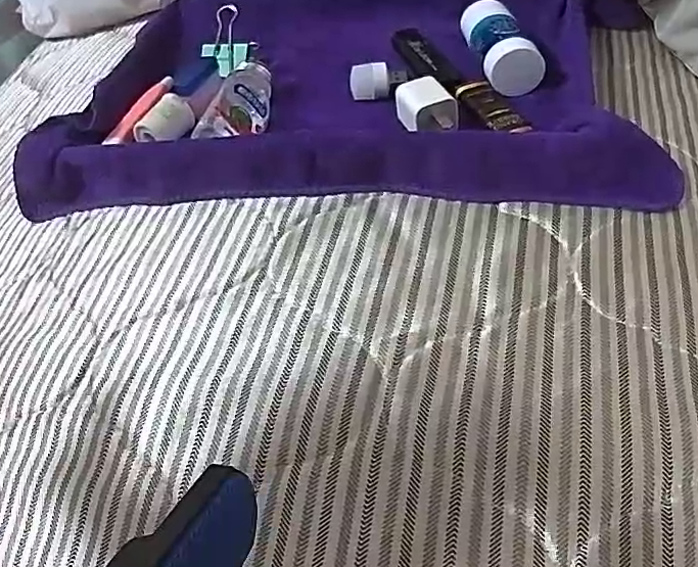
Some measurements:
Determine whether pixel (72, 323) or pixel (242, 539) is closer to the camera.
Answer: pixel (242, 539)
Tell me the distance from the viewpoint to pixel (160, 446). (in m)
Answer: 0.262 metres
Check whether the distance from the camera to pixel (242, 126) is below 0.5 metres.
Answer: yes
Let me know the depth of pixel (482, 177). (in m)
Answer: 0.308 metres
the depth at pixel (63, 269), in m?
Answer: 0.352 metres
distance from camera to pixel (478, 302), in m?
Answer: 0.280 metres
